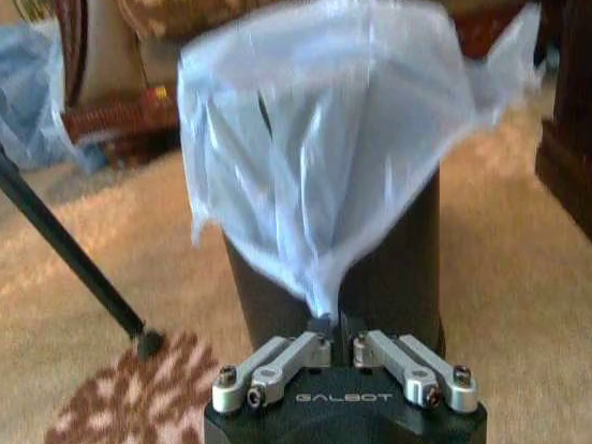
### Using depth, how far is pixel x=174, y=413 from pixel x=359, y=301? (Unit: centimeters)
25.8 centimeters

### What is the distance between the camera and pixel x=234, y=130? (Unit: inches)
9.2 inches

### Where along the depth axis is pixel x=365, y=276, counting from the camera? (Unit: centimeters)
28.4 centimeters

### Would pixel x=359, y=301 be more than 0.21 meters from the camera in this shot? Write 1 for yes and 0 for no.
1

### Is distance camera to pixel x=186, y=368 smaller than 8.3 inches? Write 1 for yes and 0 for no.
0

